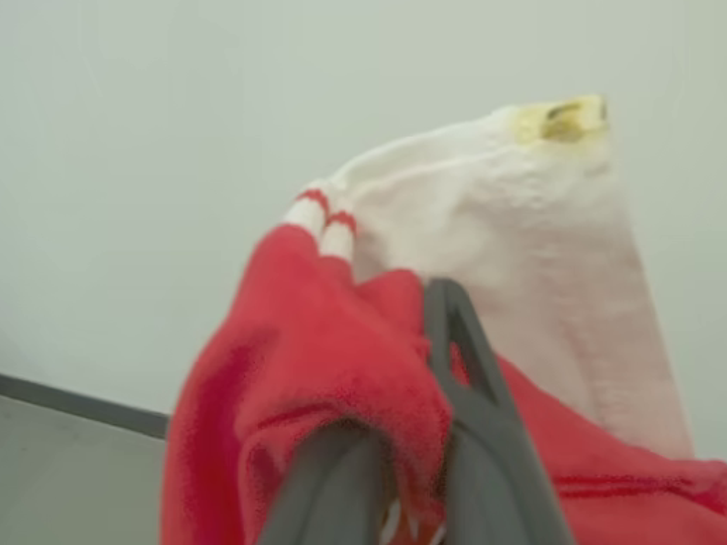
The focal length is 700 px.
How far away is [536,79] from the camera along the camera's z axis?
0.434m

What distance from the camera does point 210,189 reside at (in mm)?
644

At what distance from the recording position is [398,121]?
19.79 inches

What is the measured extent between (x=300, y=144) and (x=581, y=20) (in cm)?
24.3

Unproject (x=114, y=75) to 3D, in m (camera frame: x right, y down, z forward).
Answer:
(-0.218, -0.174, 0.613)

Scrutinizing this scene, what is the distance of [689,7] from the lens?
0.369 meters

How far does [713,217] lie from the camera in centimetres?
42.2

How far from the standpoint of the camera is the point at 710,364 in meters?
0.477

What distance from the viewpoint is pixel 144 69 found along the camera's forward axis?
603 mm

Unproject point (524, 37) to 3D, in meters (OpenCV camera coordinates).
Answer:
(0.100, -0.146, 0.424)

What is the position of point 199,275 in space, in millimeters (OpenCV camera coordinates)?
(-168, 2, 717)

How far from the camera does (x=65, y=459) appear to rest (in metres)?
0.953

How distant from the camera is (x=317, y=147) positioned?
555 millimetres
